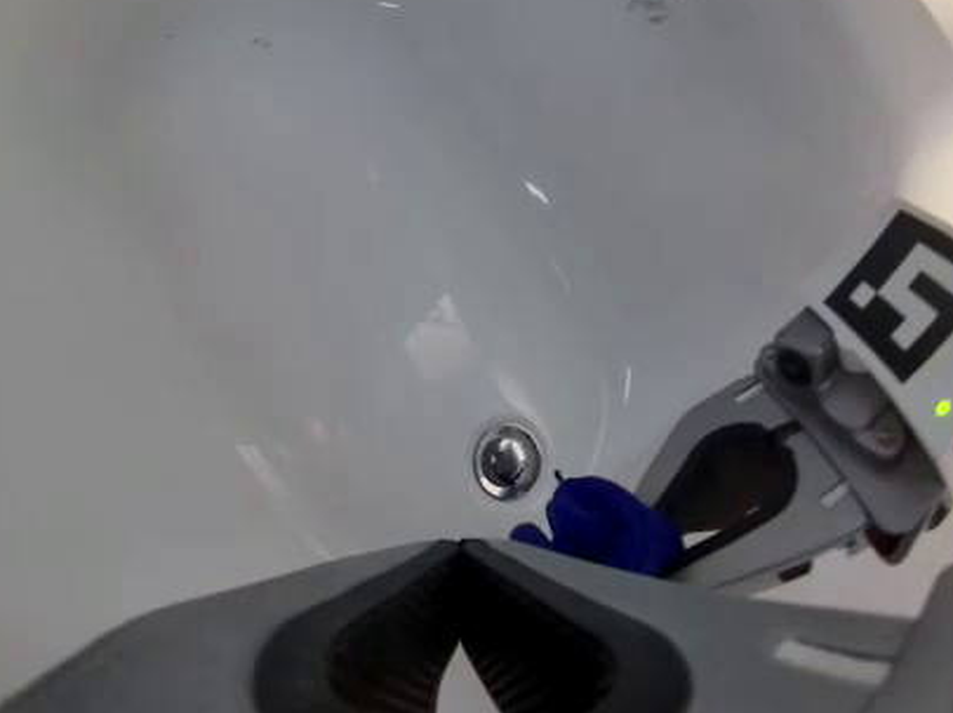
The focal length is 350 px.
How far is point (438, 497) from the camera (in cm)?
28.7
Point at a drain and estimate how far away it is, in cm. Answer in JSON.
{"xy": [509, 462], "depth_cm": 31.6}
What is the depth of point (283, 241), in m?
0.274
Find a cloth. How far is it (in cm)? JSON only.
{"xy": [608, 525], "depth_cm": 13.9}
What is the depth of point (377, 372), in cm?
28.8
